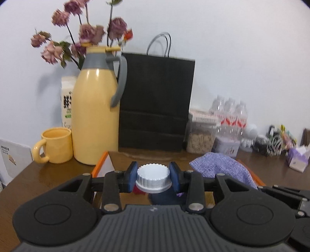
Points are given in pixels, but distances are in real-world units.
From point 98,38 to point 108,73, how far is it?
0.131m

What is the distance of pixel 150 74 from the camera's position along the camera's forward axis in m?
0.454

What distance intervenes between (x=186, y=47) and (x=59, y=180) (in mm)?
633

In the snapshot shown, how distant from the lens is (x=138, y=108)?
0.481 m

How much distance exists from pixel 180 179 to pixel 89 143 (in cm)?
30.5

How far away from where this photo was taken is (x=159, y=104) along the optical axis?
0.478 metres

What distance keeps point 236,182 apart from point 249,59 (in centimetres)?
71.6

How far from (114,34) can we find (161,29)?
0.252m

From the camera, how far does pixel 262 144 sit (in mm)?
579

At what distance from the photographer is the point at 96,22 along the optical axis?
46.5 centimetres

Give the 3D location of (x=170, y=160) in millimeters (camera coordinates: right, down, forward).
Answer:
(36, 70, 319)

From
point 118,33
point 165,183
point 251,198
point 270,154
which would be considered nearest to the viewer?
point 251,198

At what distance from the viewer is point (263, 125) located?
2.091 feet

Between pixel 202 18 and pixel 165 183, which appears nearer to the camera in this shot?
pixel 165 183

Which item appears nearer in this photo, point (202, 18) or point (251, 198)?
point (251, 198)

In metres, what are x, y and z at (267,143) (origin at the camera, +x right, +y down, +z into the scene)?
(0.589, 0.072, 0.577)

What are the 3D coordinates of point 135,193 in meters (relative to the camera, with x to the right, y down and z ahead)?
(-0.039, 0.135, 0.283)

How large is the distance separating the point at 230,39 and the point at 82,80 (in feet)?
2.092

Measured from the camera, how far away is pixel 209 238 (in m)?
0.039

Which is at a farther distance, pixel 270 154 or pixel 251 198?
pixel 270 154

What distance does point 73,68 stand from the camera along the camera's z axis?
0.523 meters

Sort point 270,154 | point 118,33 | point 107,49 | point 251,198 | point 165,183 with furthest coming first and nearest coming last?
point 270,154 > point 118,33 > point 107,49 > point 165,183 > point 251,198

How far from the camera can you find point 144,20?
479mm
